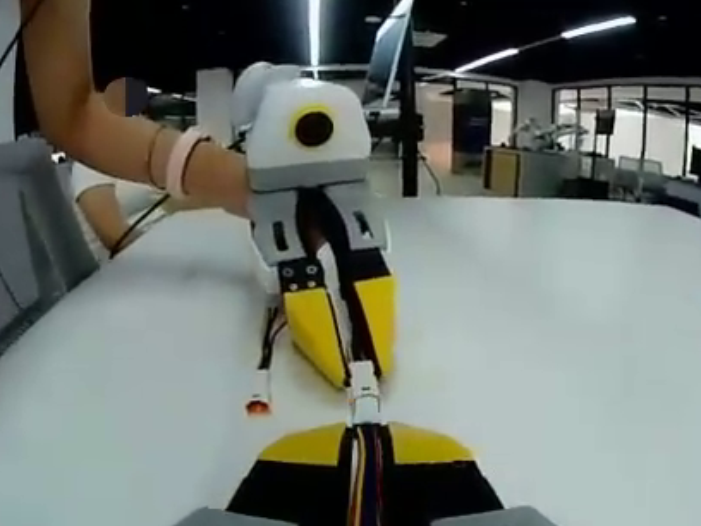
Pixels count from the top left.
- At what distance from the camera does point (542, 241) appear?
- 0.39 meters.
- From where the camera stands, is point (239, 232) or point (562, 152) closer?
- Point (239, 232).
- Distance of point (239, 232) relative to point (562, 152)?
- 5.33 meters.
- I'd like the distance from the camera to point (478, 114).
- 5.12 meters.
